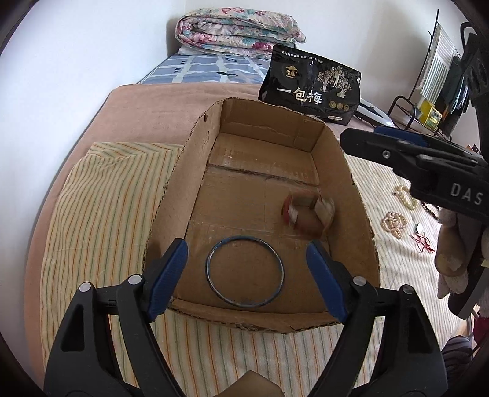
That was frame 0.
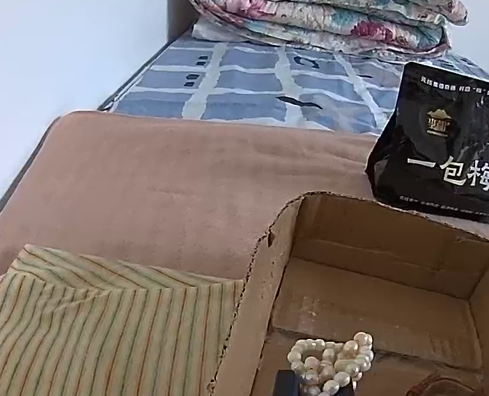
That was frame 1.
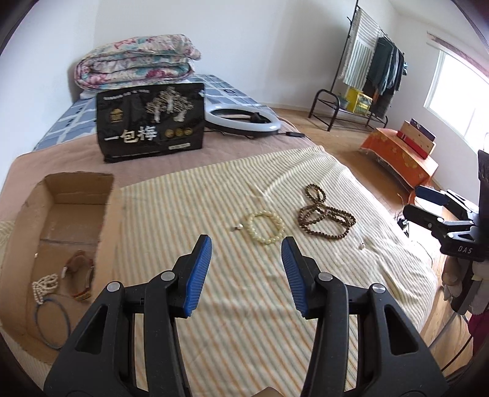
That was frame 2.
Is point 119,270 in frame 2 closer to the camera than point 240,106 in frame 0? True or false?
true

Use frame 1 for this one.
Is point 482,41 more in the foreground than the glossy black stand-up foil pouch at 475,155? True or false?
false

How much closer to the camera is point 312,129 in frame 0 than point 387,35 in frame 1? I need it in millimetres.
803 mm

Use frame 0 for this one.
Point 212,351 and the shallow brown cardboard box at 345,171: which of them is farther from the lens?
the shallow brown cardboard box at 345,171

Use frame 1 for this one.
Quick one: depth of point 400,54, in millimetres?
approx. 1099 mm

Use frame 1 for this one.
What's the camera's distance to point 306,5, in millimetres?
approx. 1044 mm

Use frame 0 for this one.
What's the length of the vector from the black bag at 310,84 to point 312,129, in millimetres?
approx. 160 mm

